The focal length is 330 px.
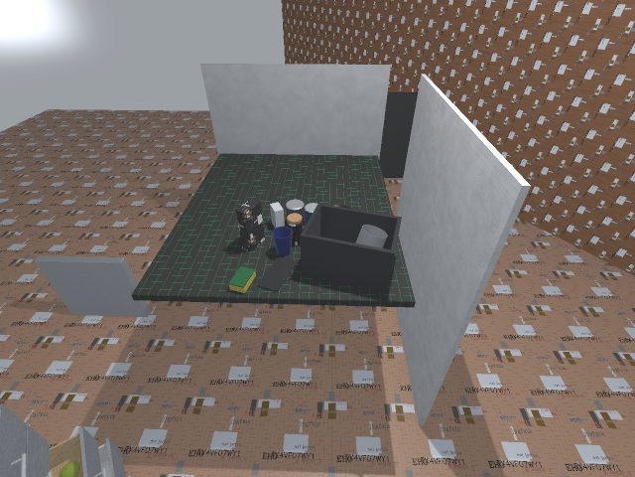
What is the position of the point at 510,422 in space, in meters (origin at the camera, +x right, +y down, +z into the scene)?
(0.933, 0.890, 1.607)

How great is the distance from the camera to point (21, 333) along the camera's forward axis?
2013 mm

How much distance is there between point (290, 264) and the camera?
1190 mm

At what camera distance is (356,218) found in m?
1.18

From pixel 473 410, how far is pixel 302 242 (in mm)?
1311

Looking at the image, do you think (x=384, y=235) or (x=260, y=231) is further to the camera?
(x=260, y=231)

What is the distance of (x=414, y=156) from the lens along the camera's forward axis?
178.0 cm

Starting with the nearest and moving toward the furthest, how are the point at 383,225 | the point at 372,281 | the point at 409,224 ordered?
the point at 372,281
the point at 383,225
the point at 409,224

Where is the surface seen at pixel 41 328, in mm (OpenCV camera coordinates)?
(-1697, 551, 2041)

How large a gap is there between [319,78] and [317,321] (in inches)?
54.62

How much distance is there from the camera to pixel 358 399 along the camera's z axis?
1695 millimetres

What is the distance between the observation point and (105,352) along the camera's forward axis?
1.91 metres

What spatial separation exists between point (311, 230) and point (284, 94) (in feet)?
3.14

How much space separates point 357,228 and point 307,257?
229 millimetres

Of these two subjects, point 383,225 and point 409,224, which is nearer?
point 383,225

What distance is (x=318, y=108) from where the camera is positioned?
1777 millimetres

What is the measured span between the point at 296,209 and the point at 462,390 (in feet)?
4.30

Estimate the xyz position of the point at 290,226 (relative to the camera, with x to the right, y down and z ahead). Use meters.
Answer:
(-0.101, -0.046, 1.227)

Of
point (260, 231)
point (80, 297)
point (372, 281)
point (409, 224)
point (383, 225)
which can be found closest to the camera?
point (372, 281)

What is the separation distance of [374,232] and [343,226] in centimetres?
13.6

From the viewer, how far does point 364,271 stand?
1.07 metres

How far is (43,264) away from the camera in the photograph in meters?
1.85

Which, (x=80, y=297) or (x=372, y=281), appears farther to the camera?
(x=80, y=297)
